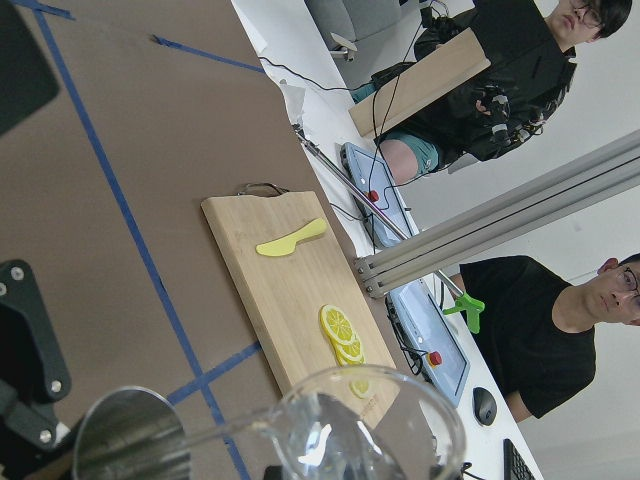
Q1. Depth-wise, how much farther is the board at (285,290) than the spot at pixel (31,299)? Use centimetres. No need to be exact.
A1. 38 centimetres

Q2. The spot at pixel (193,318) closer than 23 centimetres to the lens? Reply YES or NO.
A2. NO

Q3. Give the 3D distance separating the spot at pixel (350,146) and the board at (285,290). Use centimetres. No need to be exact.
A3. 71 centimetres

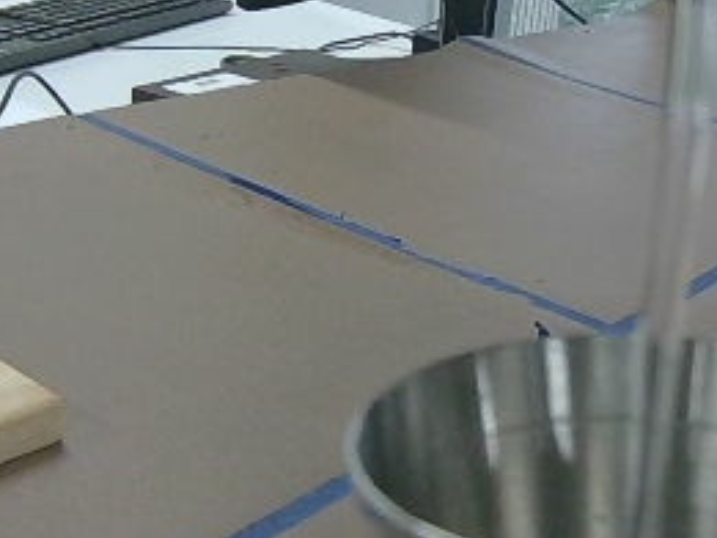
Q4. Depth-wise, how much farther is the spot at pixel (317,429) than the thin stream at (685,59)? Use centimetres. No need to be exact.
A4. 35 centimetres

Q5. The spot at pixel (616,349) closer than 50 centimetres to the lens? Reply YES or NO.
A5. YES

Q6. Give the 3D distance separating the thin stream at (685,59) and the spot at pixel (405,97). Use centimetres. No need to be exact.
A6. 81 centimetres

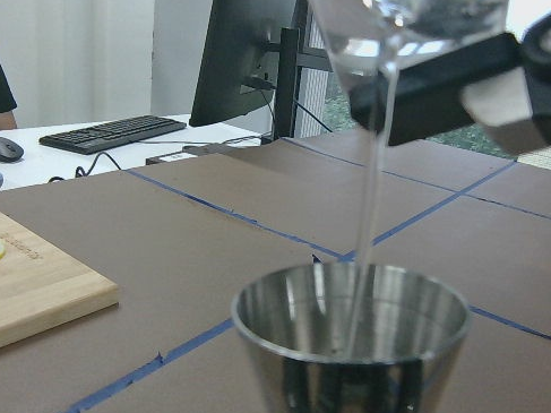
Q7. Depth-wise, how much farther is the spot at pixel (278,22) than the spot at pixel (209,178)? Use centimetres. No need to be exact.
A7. 43 centimetres

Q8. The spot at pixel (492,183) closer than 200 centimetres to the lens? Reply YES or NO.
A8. YES

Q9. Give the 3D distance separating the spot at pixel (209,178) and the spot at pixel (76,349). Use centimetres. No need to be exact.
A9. 46 centimetres

